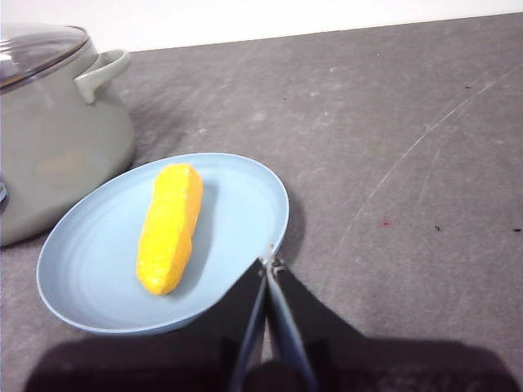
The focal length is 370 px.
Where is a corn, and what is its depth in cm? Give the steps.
Location: (169, 224)
Edges: (143, 222), (192, 234)
Size in pixels = √((192 - 143)² + (234 - 222)²) = 50 px
Real size ≈ 4.0 cm
Distance = focal length × real size / size in pixels = 370 × 4.0 / 50 = 29.6 cm
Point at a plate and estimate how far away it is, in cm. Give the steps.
Location: (90, 286)
Edges: (59, 317), (263, 165)
Size in pixels = √((263 - 59)² + (317 - 165)²) = 254 px
Real size ≈ 19.7 cm
Distance = focal length × real size / size in pixels = 370 × 19.7 / 254 = 28.7 cm
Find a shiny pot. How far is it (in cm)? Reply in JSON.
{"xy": [68, 135], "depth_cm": 31.9}
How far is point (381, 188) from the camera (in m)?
0.325
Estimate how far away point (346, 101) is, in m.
0.468
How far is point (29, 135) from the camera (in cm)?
29.4
